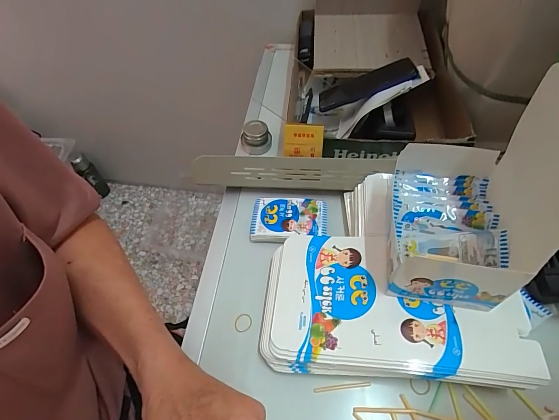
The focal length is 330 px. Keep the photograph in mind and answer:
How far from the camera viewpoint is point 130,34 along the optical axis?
2.546 ft

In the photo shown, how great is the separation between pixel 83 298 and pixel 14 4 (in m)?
0.982

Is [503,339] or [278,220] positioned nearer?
[503,339]

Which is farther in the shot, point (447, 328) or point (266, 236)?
point (266, 236)

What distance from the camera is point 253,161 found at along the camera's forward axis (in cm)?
45.2

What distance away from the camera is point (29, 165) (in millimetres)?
261

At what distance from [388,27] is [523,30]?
14.09 inches

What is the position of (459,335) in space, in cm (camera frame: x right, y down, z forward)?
(17.6, 12.2, 32.0)

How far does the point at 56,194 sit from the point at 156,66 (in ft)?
2.263

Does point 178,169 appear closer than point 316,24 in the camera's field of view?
No

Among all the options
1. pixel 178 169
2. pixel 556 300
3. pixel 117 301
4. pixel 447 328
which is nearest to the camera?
pixel 117 301

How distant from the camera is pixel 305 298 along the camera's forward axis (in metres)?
0.362

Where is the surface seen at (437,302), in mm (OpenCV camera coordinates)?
(162, 94, 336)

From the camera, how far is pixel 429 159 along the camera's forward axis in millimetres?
371

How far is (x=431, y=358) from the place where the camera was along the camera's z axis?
0.308 metres

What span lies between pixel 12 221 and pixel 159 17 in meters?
0.588

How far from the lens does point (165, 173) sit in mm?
1279

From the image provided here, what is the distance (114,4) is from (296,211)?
2.106 ft

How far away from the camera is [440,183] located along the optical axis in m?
0.385

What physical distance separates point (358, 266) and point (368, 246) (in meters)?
0.031

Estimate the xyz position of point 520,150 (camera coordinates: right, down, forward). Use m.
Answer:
(0.232, -0.057, 0.316)

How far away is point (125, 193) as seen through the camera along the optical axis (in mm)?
1347

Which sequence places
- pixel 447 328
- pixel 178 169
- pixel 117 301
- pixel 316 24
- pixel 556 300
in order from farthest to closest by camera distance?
pixel 178 169, pixel 316 24, pixel 556 300, pixel 447 328, pixel 117 301
